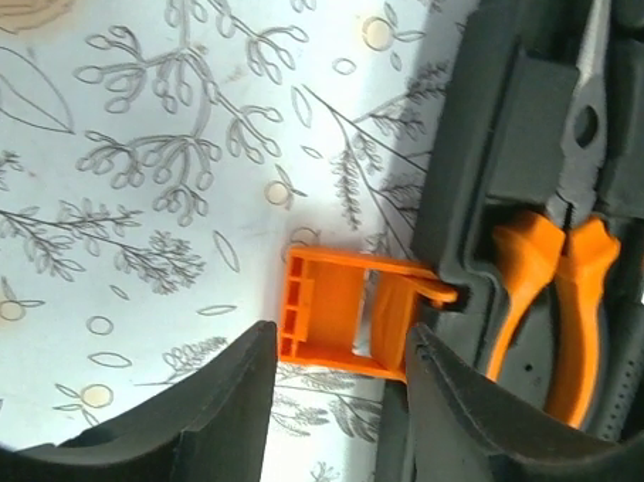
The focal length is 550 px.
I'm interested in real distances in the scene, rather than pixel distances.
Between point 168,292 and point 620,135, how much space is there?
0.14 m

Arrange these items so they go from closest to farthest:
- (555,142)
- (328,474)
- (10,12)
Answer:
(10,12) < (555,142) < (328,474)

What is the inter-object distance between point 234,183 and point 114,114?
3.6 centimetres

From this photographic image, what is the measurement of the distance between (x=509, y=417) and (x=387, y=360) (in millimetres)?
87

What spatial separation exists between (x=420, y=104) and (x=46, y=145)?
0.11 metres

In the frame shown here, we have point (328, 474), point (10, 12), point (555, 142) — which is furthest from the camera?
point (328, 474)

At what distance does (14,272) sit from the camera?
0.496 feet

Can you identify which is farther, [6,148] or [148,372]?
[148,372]

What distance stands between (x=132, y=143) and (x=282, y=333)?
0.225 ft

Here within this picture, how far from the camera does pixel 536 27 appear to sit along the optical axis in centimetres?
15.2

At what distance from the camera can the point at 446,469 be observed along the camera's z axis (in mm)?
89

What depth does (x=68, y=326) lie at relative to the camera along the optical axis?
0.520 feet

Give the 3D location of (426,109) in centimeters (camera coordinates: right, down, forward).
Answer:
(3.3, -4.1, 17.2)

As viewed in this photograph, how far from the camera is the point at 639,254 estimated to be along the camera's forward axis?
0.18 m

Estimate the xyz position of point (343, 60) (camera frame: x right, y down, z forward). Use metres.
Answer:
(0.006, -0.052, 0.161)

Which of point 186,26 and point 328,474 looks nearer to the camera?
point 186,26

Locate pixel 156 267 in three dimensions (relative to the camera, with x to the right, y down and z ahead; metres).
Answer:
(-0.047, 0.008, 0.161)

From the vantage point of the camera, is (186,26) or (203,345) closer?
(186,26)

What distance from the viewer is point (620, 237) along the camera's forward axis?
182mm

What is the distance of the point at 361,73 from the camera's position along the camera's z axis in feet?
0.54

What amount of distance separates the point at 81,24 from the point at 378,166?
0.290ft

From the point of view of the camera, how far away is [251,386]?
0.11m

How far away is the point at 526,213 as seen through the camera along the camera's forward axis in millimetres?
164
